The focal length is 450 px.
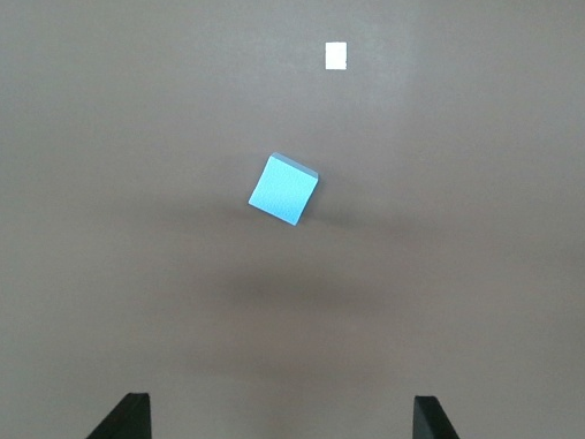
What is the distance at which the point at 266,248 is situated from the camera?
576 mm

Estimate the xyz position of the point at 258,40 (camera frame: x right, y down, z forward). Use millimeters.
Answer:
(-39, -205, 522)

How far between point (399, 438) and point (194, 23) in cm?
61.3

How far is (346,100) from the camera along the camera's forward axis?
0.532 meters

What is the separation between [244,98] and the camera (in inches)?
21.12

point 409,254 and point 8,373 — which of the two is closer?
point 409,254

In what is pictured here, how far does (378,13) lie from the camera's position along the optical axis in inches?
20.04

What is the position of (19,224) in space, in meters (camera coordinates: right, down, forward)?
(-0.348, 0.006, 0.580)

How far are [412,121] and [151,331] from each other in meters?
0.435

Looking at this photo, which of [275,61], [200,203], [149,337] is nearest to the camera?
[275,61]

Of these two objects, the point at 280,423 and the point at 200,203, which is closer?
the point at 200,203

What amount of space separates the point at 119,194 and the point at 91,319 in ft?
0.588

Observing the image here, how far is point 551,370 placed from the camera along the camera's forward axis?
596 mm

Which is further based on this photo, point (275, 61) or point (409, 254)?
point (409, 254)

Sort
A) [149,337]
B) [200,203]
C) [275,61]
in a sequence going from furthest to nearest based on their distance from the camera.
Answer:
[149,337], [200,203], [275,61]

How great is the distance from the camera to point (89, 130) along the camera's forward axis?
552 mm

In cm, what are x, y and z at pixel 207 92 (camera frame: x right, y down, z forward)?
(-9.9, -14.9, 53.7)

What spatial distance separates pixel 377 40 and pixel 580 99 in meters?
0.255

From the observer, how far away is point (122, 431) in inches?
5.04

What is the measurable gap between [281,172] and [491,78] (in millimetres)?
271

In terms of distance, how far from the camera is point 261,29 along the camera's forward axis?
518mm

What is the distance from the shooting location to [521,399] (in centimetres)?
60.8

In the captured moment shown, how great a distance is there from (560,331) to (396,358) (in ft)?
0.741
